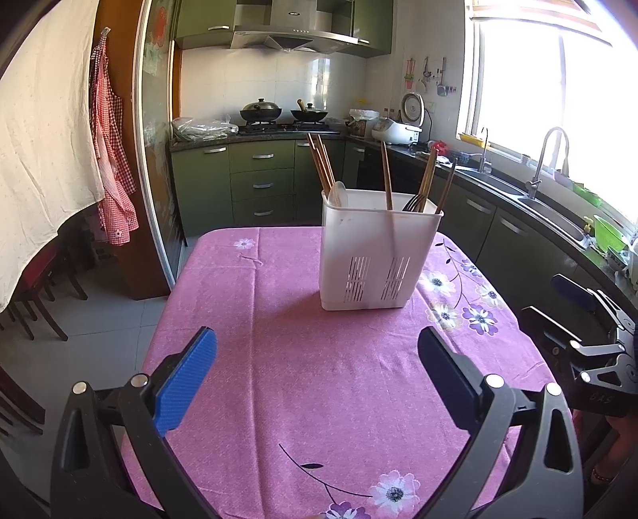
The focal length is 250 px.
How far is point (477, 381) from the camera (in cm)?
6.5
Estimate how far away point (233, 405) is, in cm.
21.7
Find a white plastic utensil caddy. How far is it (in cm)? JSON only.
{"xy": [375, 249], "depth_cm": 28.2}
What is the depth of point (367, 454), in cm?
18.1
